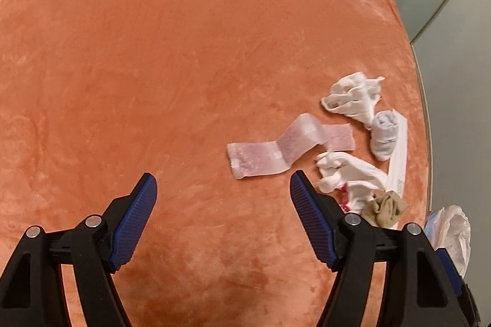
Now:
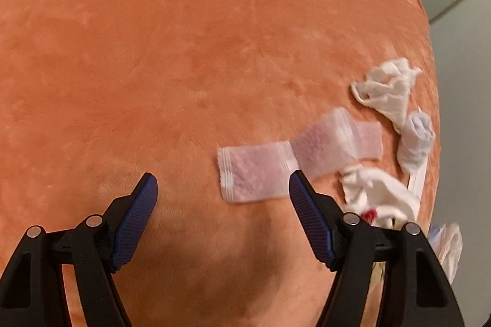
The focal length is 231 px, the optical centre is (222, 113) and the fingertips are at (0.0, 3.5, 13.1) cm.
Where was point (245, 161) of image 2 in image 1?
[245, 151]
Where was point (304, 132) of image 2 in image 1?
[284, 132]
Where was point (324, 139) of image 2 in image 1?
[295, 134]
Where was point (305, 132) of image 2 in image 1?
[284, 133]
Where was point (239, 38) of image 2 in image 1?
[236, 79]
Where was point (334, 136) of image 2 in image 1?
[301, 131]
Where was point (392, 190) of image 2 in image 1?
[359, 167]
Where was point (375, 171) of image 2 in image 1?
[340, 153]
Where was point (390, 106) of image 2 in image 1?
[354, 110]
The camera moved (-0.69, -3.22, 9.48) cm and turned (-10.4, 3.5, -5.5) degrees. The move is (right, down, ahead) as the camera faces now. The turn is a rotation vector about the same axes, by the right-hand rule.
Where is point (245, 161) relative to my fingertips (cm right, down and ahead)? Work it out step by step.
Same point in image 1: (245, 151)
Lens distortion: small
Without the rotation = (245, 151) rotated by (10.4, -3.5, 5.5) degrees = (229, 110)
Shift in y = 110 - 161 = -51 px
Pixels from centre = 110 - 113 = -3 px
Depth = (focal length * move down - pixels from centre * move ahead) / shift = (231 * (-3.22) - (-3) * 9.48) / (-51) = (-743.82 - (-28.44)) / (-51) = -715.38 / (-51) = 14.0 cm
Right of the camera = (x - centre x) * depth / focal length = (245 - 222) * 14.0 / 231 = 1.4 cm
Down from the camera = (y - centre y) * depth / focal length = (161 - 113) * 14.0 / 231 = 2.9 cm
From the fingertips = (right, down, depth) - fingertips = (1.4, 2.9, 14.0) - (0.0, 3.5, 13.1) = (1.4, -0.6, 0.9) cm
Would the fingertips close on that exact spot? maybe
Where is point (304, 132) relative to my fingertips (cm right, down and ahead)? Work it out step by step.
Same point in image 1: (284, 132)
Lens distortion: small
Without the rotation = (284, 132) rotated by (10.4, -3.5, 5.5) degrees = (269, 95)
Shift in y = 95 - 132 = -37 px
Pixels from centre = 95 - 113 = -18 px
Depth = (focal length * move down - pixels from centre * move ahead) / shift = (231 * (-3.22) - (-18) * 9.48) / (-37) = (-743.82 - (-170.64)) / (-37) = -573.18 / (-37) = 15.5 cm
Right of the camera ~ 5.8 cm
Down from the camera ~ 1.3 cm
From the fingertips = (right, down, depth) - fingertips = (5.8, 1.3, 15.5) - (0.0, 3.5, 13.1) = (5.8, -2.2, 2.4) cm
Would the fingertips close on that exact spot? no
